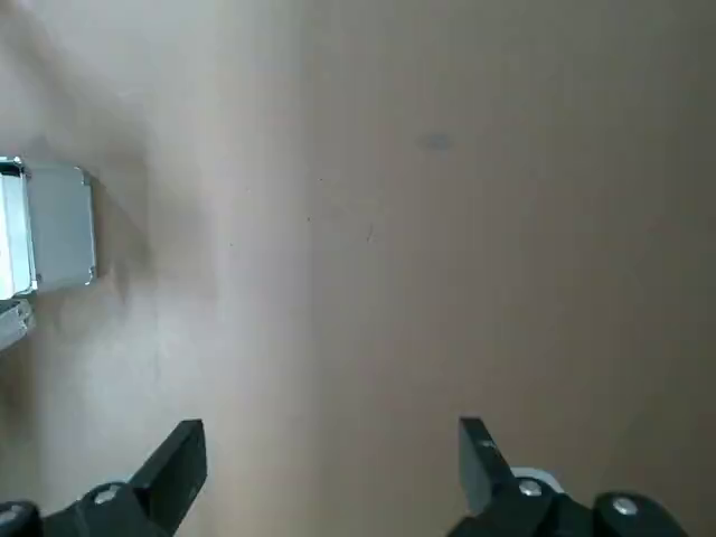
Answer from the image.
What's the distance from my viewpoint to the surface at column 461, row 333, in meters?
About 0.603m from the camera.

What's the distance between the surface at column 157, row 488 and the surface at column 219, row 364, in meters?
Estimated: 0.547m.

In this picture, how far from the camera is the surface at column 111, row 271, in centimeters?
Estimated at 62.0cm.

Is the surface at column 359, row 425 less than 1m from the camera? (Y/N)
Y

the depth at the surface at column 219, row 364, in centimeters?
The surface at column 219, row 364 sits about 62.7cm away.

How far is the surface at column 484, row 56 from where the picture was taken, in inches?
It's 21.9in away.

